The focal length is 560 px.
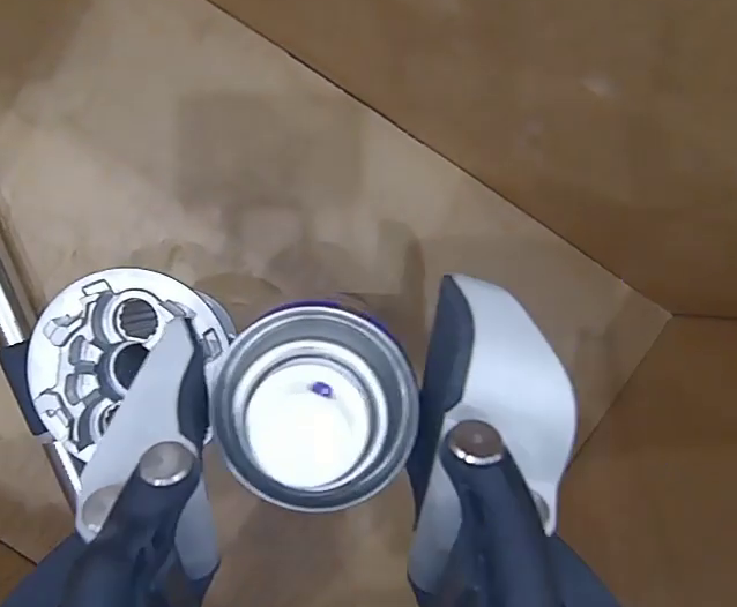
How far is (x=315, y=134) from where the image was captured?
0.719 ft

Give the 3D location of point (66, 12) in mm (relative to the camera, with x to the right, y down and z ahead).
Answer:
(-117, -111, 205)

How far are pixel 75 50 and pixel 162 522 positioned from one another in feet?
0.648

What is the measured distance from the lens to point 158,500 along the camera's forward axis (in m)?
0.086

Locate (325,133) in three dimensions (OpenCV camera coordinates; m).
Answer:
(-0.018, -0.063, 0.219)

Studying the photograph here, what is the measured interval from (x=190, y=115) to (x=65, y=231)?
0.066 m

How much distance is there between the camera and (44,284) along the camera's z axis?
0.692 feet

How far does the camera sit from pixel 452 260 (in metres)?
0.229

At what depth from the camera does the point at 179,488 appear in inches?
3.44

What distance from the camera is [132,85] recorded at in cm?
21.0

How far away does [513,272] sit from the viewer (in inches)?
9.09

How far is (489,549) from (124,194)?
0.191m

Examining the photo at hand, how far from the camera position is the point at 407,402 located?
108 mm

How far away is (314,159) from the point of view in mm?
220

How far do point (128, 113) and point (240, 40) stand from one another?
52 mm

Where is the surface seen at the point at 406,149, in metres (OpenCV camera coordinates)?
(0.014, -0.057, 0.223)

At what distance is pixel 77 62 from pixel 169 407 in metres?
0.170
